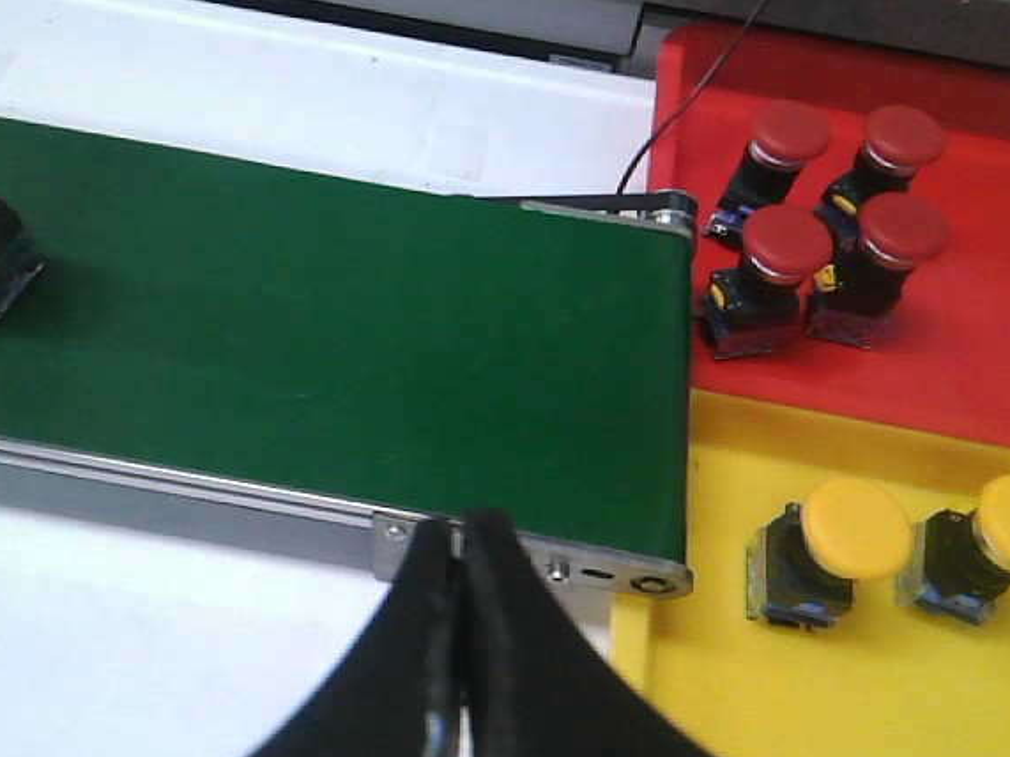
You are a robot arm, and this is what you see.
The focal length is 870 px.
Question: If this photo were placed immediately to the right of another photo, would the red button seen at <788, 128> be closer to the join than to this photo's outer edge? Return JSON.
Answer: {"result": "no"}

Question: If this photo were rotated 180 degrees, would the red button seen at <788, 128> end up left of centre? Return JSON.
Answer: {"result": "yes"}

Question: Would cropping away the left half of this picture keep the part of the red tray seen at <948, 374> in view? Return JSON.
Answer: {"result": "yes"}

